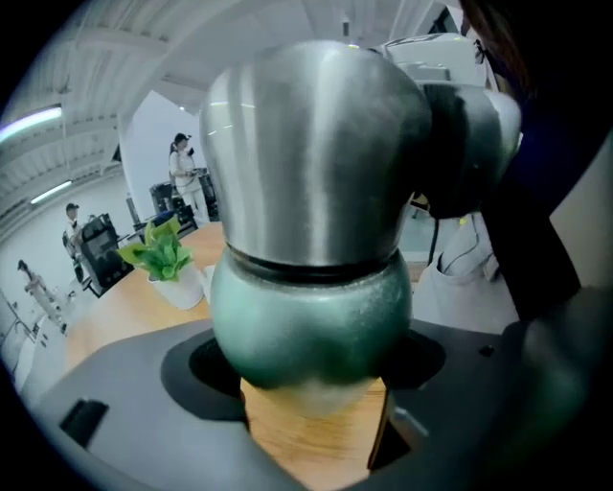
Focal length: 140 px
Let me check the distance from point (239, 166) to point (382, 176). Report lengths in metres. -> Approx. 0.041 m.
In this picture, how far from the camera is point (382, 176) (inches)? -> Approx. 1.4 in.
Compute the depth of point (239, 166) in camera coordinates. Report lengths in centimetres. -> Approx. 3.6 cm.
